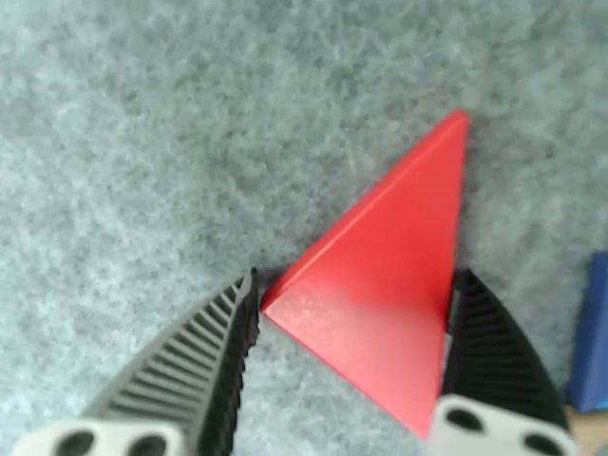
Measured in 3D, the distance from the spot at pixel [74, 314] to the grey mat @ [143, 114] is 62 millimetres.
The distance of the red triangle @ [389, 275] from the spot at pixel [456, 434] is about 44 millimetres.
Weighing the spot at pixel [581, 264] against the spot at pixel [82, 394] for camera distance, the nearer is the spot at pixel [581, 264].
